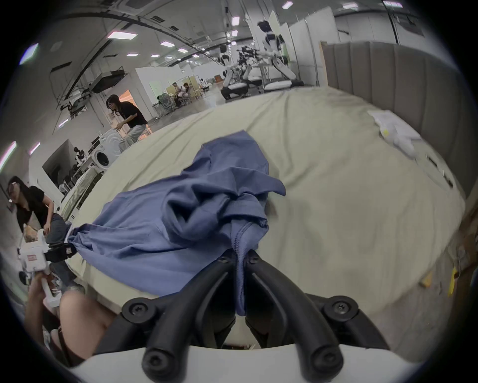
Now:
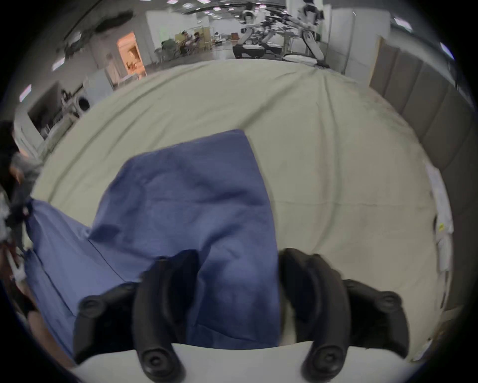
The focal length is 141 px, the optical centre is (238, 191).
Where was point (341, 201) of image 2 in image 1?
[285, 141]
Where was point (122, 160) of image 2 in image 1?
[187, 159]
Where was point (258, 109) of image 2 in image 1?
[247, 127]
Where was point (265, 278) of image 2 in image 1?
[256, 160]
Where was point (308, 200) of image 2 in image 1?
[270, 145]
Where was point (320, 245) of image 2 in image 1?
[277, 153]
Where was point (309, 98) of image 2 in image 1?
[273, 114]
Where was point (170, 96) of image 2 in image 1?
[199, 133]
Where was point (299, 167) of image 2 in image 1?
[266, 138]
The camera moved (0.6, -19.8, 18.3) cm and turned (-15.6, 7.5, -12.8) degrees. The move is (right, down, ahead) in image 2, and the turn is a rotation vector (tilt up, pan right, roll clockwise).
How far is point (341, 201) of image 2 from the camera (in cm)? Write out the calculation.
Match in image 1: (285, 141)
Lens distortion: too large to triangulate
Depth by eye ≈ 12.3 cm
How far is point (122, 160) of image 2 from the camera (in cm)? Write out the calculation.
Match in image 1: (187, 159)
Lens distortion: too large to triangulate
Depth by eye ≈ 16.6 cm
